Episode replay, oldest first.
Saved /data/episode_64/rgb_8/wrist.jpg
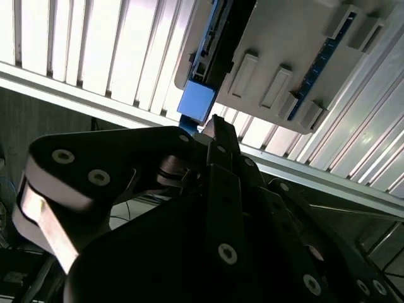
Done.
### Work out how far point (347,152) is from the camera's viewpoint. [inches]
~15.0 inches.

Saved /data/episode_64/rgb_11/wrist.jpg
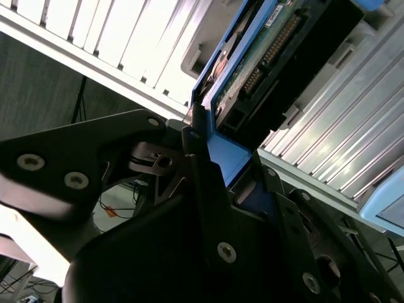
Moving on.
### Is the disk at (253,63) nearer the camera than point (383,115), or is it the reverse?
The disk at (253,63).

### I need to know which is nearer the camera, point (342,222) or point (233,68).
Point (233,68).

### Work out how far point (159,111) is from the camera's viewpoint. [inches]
~16.7 inches.

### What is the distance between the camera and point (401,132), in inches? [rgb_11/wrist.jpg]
~17.2 inches.

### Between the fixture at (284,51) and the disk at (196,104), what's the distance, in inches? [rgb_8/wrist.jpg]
~7.0 inches.

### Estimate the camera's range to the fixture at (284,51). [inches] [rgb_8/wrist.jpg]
~11.8 inches.

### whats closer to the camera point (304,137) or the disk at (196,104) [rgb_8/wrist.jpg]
The disk at (196,104).

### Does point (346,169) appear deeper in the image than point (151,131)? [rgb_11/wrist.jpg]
Yes.

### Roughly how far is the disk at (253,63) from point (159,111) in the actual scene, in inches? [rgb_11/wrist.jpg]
~12.5 inches.

